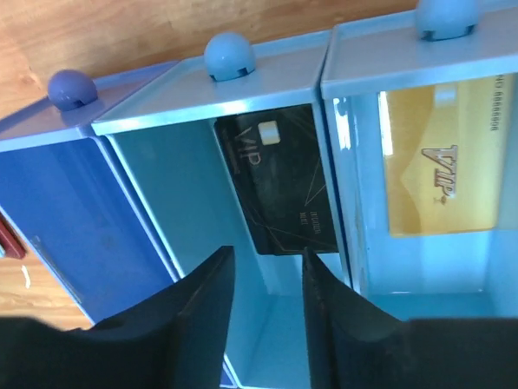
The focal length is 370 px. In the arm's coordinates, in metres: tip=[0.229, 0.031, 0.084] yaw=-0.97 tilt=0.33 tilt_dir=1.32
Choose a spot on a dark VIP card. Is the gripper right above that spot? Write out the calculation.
Dark VIP card: at (266, 138)
Spot straight below the gripper: (291, 185)
Error right in the image ~ -0.013 m
Error up in the image ~ 0.026 m
Image right, in the arm's axes = (cos(yaw), sin(yaw)) = (cos(-0.97), sin(-0.97)) = (0.565, -0.825)
Image up, in the arm's axes = (-sin(yaw), cos(yaw)) = (0.825, 0.565)
Move = error right * image right + error up * image up = -0.013 * (0.565, -0.825) + 0.026 * (0.825, 0.565) = (0.014, 0.025) m
Target = tip + move = (0.229, 0.031) + (0.014, 0.025) = (0.243, 0.056) m
Length of the move = sqrt(0.014**2 + 0.025**2) = 0.029 m
Lined up (within 0.02 m)? 0.029 >= 0.02, so no
